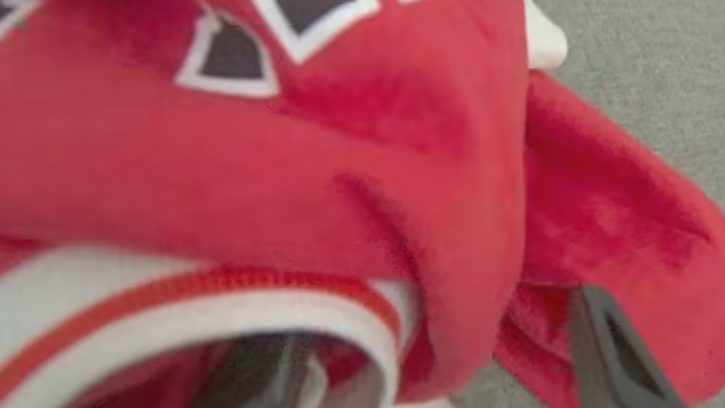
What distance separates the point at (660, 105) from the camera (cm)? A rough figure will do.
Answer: 17 centimeters.
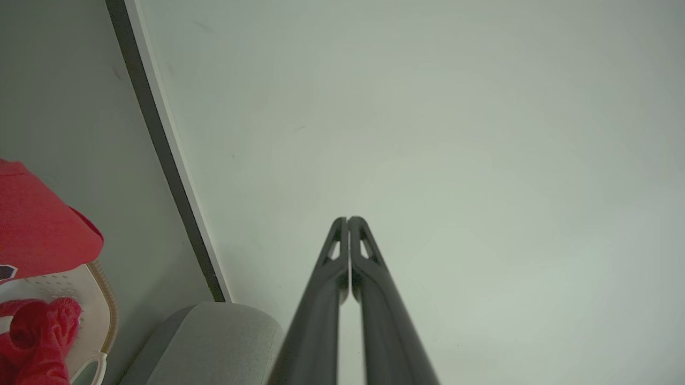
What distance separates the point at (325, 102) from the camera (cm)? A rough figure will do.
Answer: 58 centimeters.
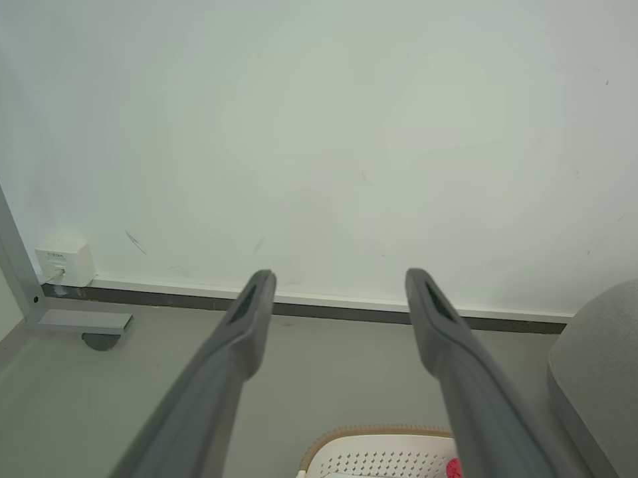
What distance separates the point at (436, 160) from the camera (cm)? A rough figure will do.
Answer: 62 centimeters.
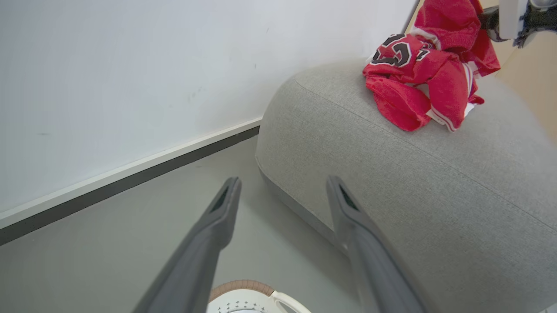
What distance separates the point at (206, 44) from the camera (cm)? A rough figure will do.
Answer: 47 centimeters.
